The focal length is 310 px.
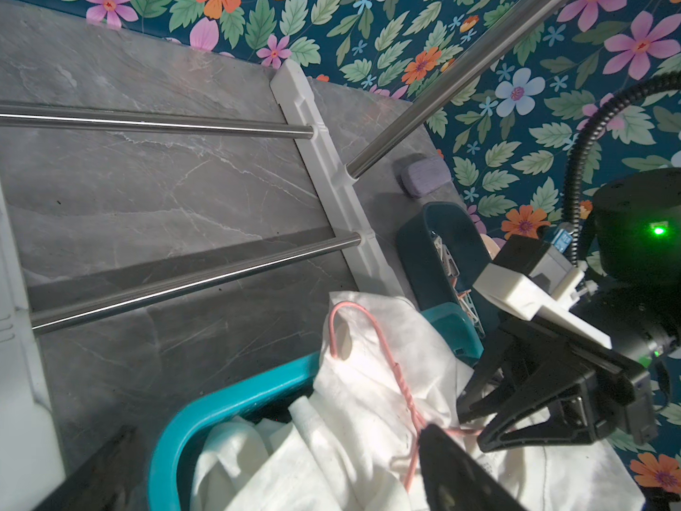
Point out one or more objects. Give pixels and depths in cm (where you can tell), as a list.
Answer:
- teal basket (191, 417): 15.6 cm
- pink wire hanger (387, 353)
- clothespins (447, 266)

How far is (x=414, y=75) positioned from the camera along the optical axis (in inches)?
29.97

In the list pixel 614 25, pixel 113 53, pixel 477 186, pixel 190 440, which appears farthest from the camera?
pixel 477 186

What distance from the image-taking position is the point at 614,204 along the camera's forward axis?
0.840 ft

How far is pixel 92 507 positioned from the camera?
60mm

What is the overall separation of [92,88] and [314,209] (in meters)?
0.284

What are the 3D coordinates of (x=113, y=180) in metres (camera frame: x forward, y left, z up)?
(0.267, 0.217, 0.067)

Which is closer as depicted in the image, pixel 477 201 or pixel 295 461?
pixel 295 461

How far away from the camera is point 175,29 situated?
1.302 feet

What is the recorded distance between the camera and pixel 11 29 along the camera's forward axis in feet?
0.837

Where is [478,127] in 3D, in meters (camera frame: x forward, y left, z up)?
(0.813, -0.314, 0.280)

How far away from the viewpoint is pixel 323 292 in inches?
15.42

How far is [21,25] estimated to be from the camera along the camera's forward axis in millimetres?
264

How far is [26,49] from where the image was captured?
258mm

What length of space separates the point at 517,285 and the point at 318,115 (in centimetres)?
34.6

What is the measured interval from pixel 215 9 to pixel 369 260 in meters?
0.377

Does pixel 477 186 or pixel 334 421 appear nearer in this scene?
pixel 334 421

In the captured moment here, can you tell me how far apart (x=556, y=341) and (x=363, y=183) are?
36.4 centimetres
